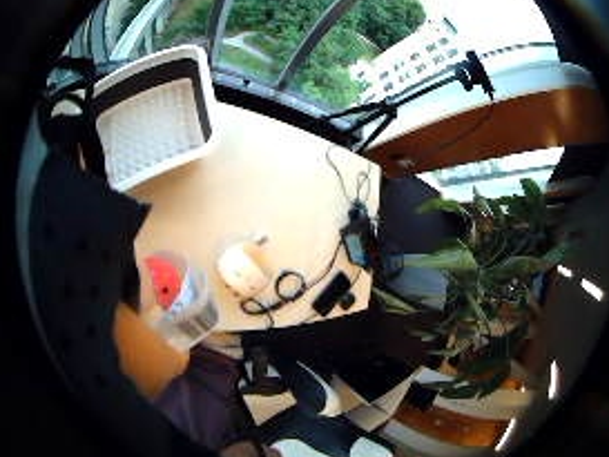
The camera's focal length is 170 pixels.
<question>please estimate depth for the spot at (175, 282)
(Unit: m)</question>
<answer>Its depth is about 0.288 metres.</answer>
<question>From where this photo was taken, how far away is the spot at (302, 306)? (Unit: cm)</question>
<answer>Its depth is about 49.7 centimetres.</answer>
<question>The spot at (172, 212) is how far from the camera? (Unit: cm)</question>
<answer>Approximately 33.2 centimetres.</answer>
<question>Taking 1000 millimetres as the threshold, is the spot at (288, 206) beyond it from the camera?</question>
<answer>no</answer>
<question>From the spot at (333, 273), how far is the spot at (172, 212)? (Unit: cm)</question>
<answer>About 48.0 centimetres apart.</answer>
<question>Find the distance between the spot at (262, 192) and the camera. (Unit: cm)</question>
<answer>It's about 42.7 centimetres away.</answer>
